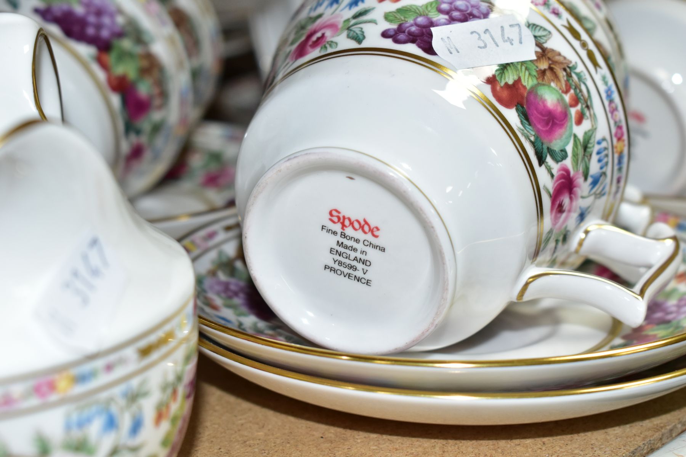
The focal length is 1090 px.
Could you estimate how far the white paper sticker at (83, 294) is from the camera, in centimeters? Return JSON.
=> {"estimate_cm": 21.4}
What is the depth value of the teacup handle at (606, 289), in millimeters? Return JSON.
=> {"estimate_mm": 265}
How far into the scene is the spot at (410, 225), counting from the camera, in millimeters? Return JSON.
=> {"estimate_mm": 254}
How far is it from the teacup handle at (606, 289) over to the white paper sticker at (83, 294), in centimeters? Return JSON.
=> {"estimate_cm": 12.6}
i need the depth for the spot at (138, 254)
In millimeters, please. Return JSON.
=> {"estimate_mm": 229}
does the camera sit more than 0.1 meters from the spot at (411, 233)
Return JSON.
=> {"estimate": true}
